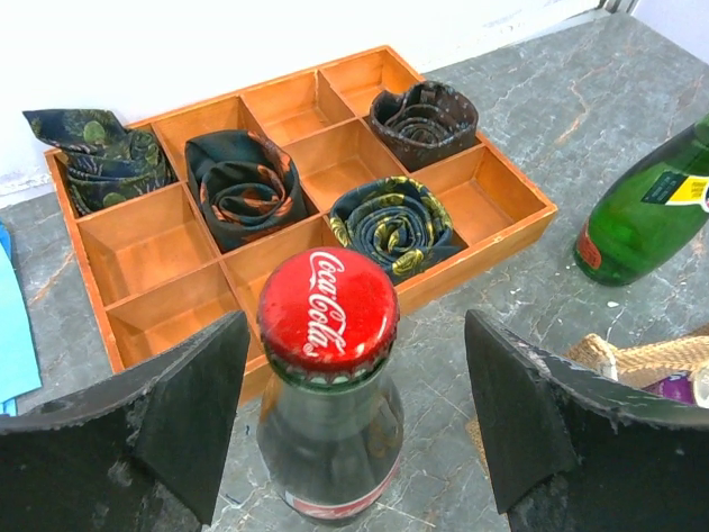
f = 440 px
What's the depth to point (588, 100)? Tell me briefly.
51.0 cm, roughly.
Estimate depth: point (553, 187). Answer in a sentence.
Its depth is about 43.2 cm.
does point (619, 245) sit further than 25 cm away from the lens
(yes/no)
Yes.
